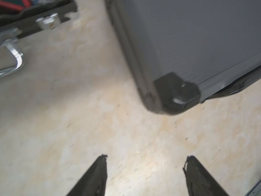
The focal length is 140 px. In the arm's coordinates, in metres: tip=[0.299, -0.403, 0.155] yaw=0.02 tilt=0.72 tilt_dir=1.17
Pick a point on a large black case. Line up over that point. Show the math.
Large black case: pixel (206, 18)
Where the gripper would land: (112, 127)
Error right in the image ≈ 0.107 m
Error up in the image ≈ 0.141 m
Image right, in the arm's axes = (cos(yaw), sin(yaw)) = (cos(0.02), sin(0.02)) = (1.000, 0.020)
Image up, in the arm's axes = (-sin(yaw), cos(yaw)) = (-0.020, 1.000)
Move = error right × image right + error up × image up = 0.107 × (1.000, 0.020) + 0.141 × (-0.020, 1.000) = (0.104, 0.143) m
New position = tip + move = (0.299, -0.403) + (0.104, 0.143) = (0.403, -0.260) m
Length of the move = √(0.104² + 0.143²) = 0.177 m
Lined up before the move (within 0.02 m)? 0.177 ≥ 0.02, so no
